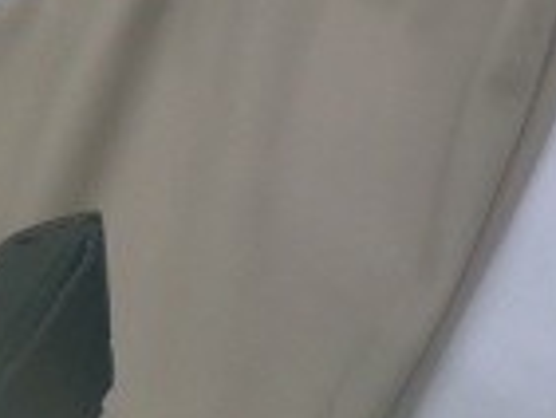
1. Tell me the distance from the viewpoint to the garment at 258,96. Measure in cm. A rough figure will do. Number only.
21
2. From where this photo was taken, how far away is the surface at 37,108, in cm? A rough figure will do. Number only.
22
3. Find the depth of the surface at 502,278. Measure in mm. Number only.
168
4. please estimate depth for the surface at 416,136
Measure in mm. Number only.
191
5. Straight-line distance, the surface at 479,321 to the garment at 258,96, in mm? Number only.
80
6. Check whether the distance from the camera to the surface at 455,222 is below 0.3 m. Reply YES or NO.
YES
